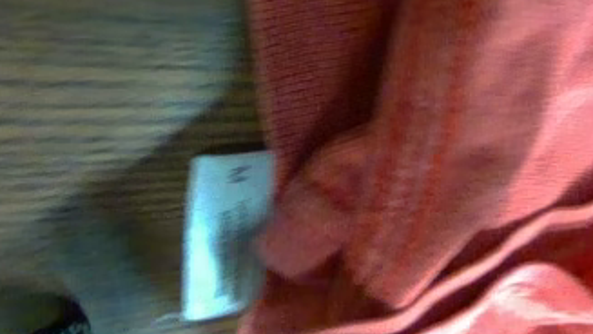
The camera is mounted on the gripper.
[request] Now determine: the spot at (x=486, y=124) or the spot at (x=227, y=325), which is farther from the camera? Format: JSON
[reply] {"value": "spot at (x=227, y=325)"}
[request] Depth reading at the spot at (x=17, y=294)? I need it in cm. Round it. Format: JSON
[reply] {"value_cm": 10}
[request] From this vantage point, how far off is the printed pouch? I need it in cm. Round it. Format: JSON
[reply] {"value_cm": null}
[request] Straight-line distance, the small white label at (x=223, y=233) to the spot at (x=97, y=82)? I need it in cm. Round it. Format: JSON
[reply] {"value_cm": 3}
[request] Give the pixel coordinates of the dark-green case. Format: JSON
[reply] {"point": null}
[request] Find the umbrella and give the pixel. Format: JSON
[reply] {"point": null}
